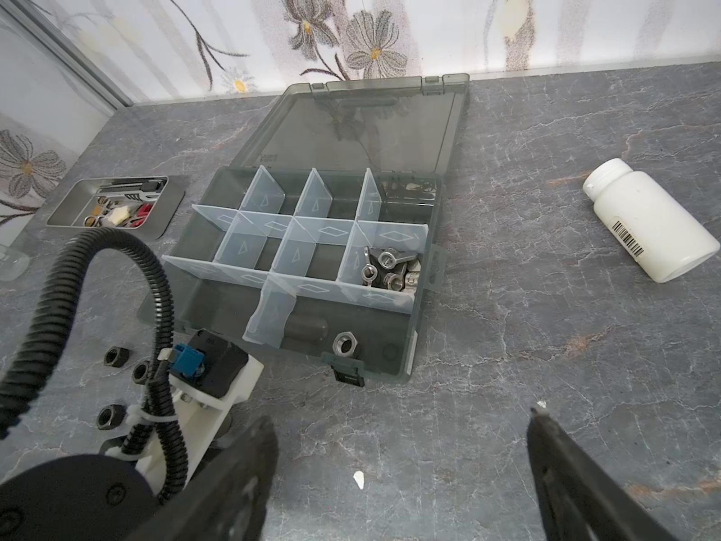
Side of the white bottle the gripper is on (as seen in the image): left
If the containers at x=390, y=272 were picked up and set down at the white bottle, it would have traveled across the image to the right.
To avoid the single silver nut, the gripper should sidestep right.
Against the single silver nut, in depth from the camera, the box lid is farther.
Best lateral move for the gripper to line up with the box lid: left.
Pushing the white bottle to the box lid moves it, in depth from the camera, farther
